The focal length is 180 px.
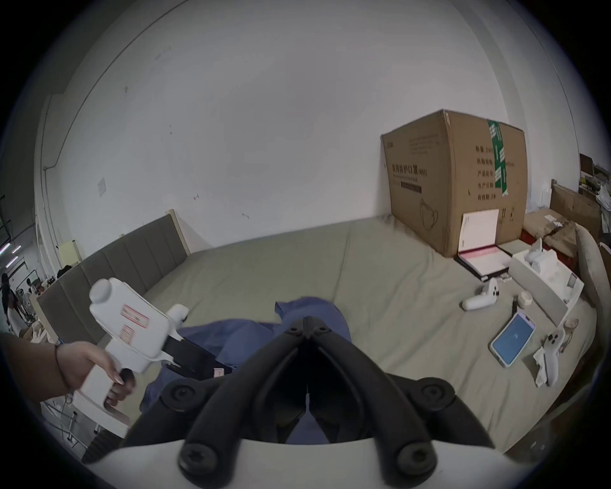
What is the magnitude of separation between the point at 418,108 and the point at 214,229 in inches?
63.24

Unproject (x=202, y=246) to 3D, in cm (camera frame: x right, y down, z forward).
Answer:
(-78.6, 1.1, 124.3)

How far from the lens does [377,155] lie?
3.078 feet

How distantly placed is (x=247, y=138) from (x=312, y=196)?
54.0 centimetres

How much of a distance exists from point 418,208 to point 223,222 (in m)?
1.16

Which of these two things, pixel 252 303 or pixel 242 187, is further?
pixel 242 187

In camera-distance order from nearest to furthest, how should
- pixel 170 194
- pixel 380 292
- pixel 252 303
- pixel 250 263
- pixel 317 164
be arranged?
pixel 380 292, pixel 252 303, pixel 250 263, pixel 317 164, pixel 170 194

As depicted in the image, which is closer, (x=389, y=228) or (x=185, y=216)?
(x=389, y=228)

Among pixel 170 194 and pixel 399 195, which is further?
pixel 170 194

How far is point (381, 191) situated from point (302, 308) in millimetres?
893

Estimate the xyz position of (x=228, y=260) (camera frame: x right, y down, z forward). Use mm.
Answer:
(-413, 85, 917)

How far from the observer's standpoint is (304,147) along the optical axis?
3.115 ft

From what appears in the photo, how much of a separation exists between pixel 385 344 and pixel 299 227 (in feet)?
3.00

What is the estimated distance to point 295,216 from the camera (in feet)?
3.67

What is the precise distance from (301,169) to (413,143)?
24.94 inches

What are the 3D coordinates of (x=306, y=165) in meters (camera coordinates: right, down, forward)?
(0.009, -0.464, 0.992)

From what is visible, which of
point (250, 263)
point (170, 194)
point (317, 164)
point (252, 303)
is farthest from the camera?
point (170, 194)

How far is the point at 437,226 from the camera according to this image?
1.820ft

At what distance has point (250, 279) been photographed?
681 mm

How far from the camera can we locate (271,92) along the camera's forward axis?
2.668 feet

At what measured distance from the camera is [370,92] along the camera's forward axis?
0.78 meters

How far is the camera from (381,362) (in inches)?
10.90

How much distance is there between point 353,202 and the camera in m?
1.06
